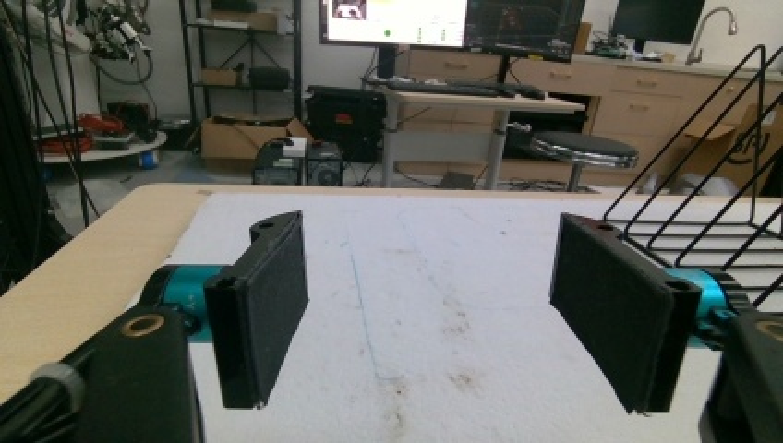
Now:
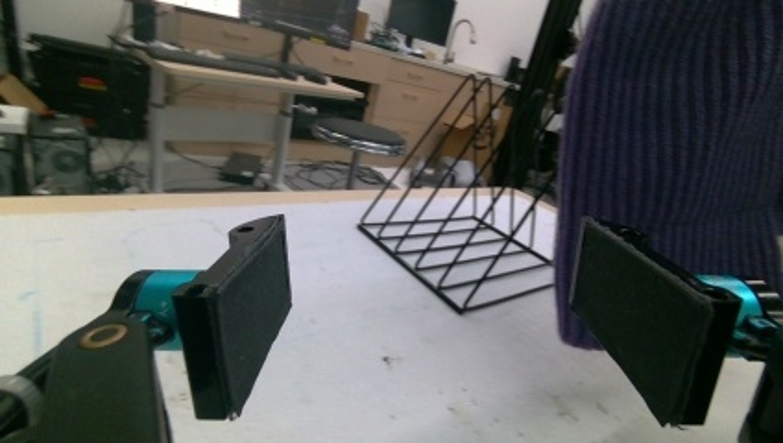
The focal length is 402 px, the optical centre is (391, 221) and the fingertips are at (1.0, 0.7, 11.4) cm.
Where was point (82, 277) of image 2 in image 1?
[374, 237]
